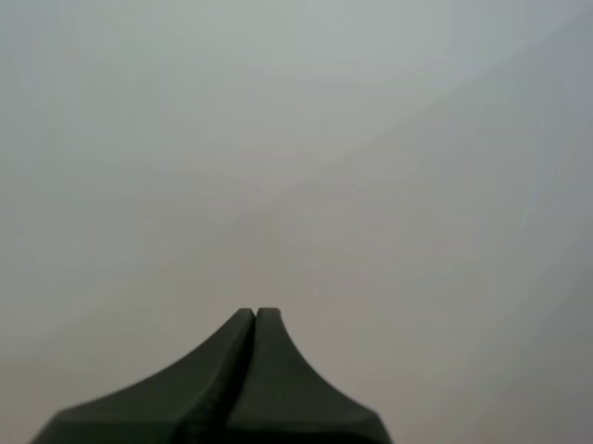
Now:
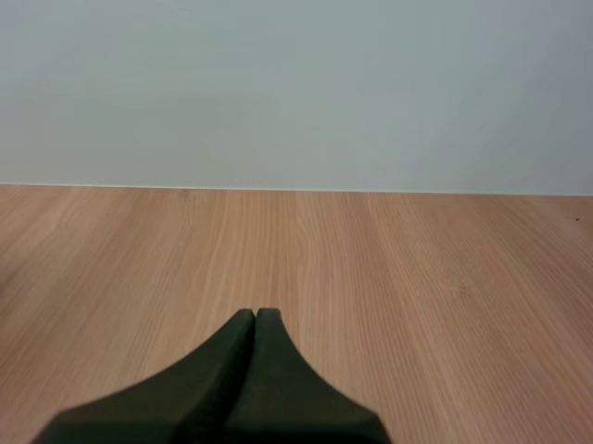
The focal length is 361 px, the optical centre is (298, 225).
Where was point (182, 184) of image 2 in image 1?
out of view
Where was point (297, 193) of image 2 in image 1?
out of view
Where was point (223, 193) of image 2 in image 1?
out of view
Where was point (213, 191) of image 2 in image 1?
out of view
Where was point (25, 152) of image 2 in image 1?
out of view
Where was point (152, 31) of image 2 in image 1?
[144, 338]
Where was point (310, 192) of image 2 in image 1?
out of view
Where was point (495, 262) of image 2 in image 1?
out of view
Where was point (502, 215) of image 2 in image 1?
out of view
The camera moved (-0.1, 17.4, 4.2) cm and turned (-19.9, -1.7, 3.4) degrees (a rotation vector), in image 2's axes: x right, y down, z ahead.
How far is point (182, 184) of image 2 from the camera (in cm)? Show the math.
Match in image 1: out of view, so can't triangulate
Depth ≈ 42.6 cm
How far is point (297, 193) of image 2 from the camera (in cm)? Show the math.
Match in image 1: out of view, so can't triangulate
Depth ≈ 42.9 cm
